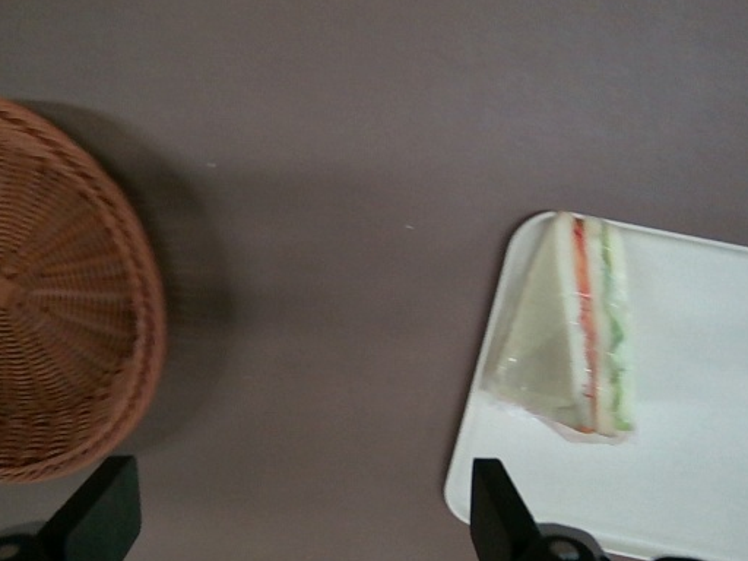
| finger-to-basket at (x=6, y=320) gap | 37.8cm |
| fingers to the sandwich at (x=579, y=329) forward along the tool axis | 18.9cm |
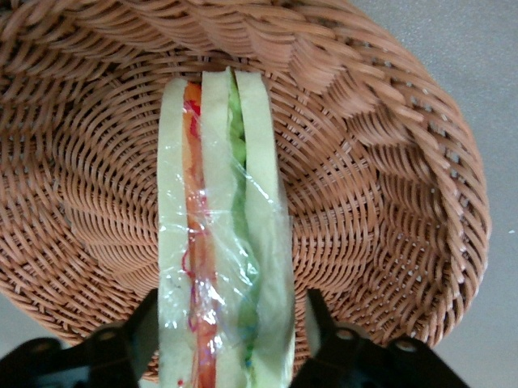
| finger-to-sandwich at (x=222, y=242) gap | 5.6cm |
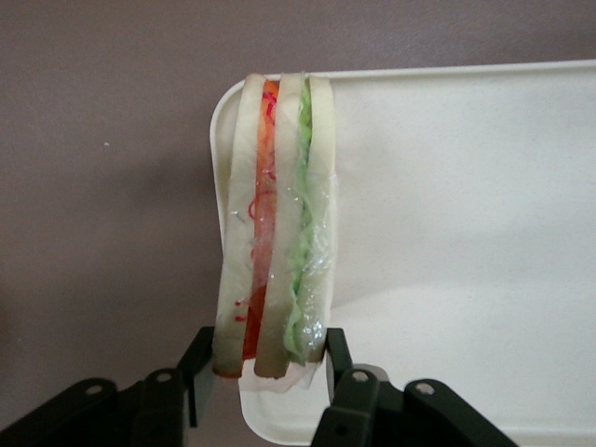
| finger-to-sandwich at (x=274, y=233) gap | 5.5cm |
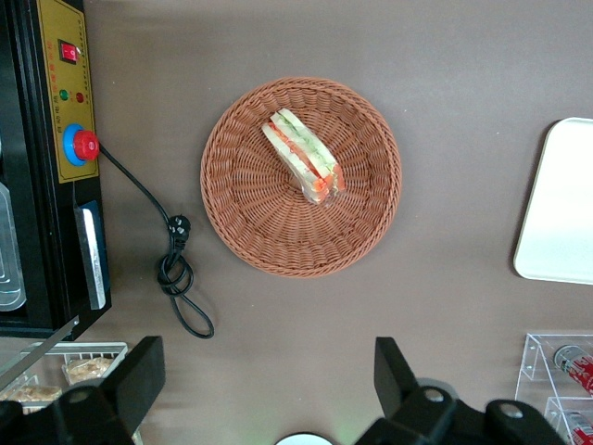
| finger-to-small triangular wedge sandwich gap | 33.6cm |
